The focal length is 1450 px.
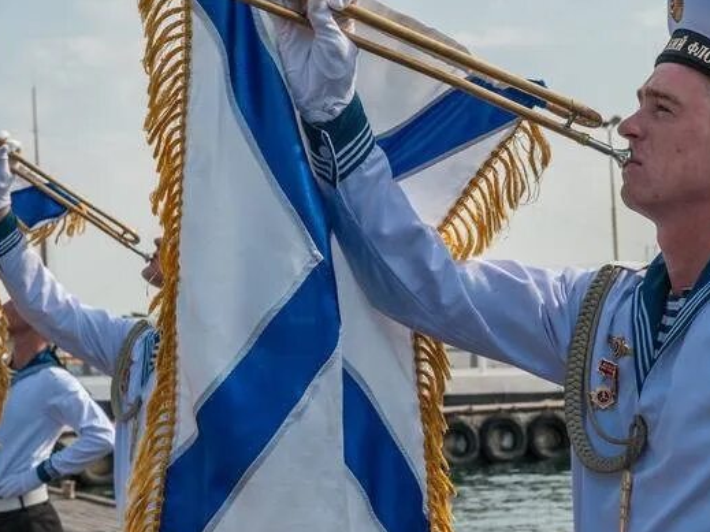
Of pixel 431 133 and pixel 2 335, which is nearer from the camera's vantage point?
pixel 431 133

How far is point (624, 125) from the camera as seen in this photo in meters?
2.13

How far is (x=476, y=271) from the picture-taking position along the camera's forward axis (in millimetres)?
2382

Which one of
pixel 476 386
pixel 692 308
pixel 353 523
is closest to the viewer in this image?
pixel 692 308

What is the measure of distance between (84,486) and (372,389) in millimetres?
22572

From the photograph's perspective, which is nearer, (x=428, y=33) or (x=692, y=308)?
(x=692, y=308)

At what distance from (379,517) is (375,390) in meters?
0.22

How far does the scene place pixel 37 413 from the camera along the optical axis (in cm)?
626

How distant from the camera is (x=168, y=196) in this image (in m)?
2.62

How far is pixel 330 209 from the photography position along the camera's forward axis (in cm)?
248

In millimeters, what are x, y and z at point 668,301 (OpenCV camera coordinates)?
(471, 53, 2159)

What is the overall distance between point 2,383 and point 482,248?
10.2 feet

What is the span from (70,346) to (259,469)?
229cm

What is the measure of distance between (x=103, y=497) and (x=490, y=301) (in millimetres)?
18219

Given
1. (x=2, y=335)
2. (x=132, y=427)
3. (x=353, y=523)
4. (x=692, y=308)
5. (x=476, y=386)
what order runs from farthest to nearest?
(x=476, y=386)
(x=2, y=335)
(x=132, y=427)
(x=353, y=523)
(x=692, y=308)

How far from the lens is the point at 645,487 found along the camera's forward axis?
6.64 feet

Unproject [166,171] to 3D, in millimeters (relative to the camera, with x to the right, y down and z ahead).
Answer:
(-334, -168, 2634)

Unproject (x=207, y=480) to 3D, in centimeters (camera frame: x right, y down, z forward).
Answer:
(-25, 36, 246)

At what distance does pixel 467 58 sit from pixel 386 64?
0.81ft

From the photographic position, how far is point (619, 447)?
2083mm

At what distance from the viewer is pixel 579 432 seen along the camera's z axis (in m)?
2.16

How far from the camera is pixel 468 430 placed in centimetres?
2846

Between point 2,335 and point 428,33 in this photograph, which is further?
point 2,335
